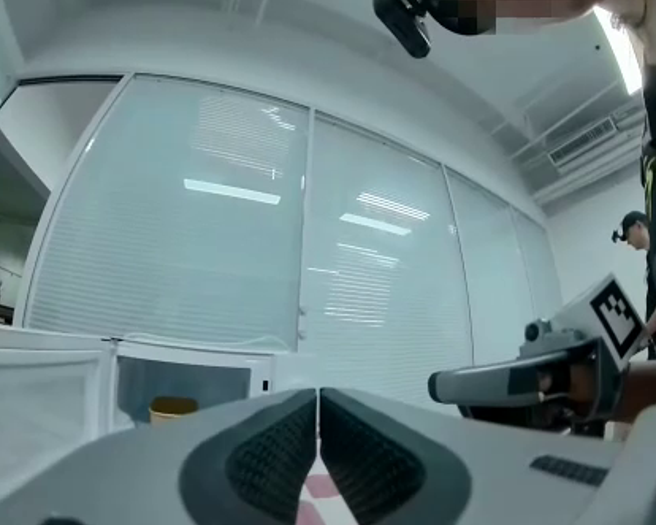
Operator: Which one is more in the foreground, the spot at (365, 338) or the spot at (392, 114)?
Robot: The spot at (365, 338)
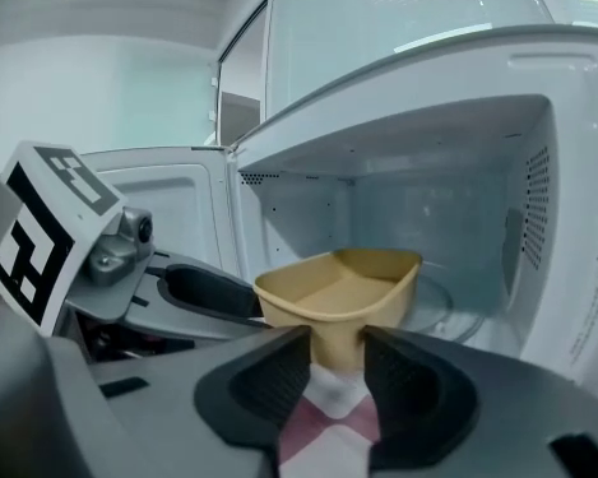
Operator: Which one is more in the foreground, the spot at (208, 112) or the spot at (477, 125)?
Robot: The spot at (477, 125)
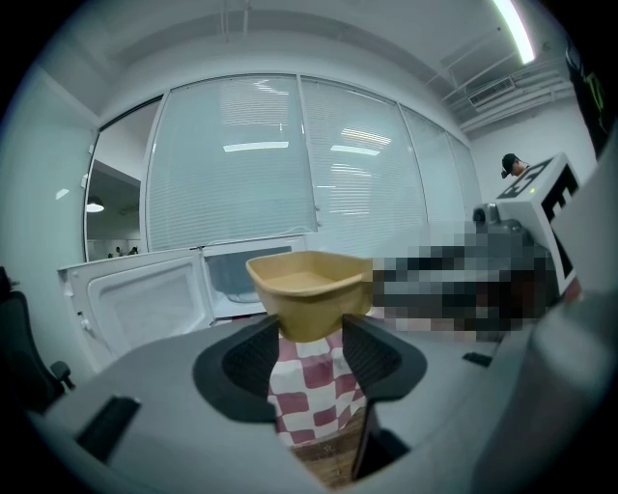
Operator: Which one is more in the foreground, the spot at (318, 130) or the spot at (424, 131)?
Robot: The spot at (318, 130)
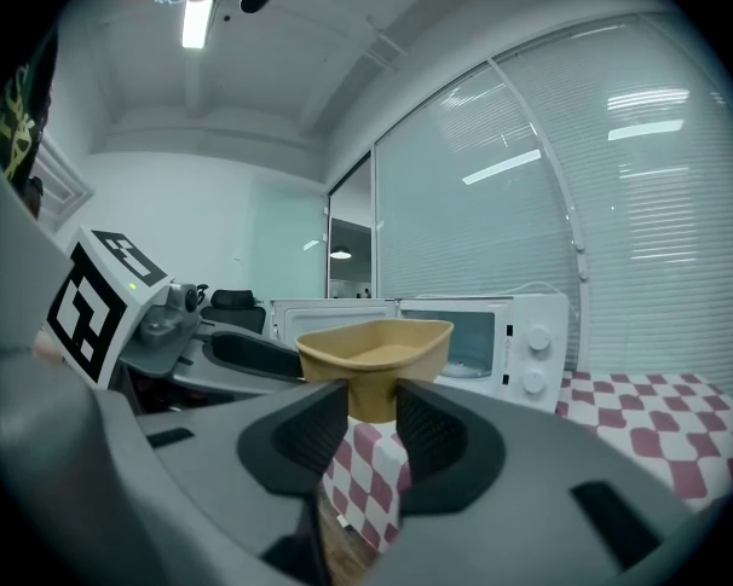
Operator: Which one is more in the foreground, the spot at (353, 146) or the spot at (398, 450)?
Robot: The spot at (398, 450)
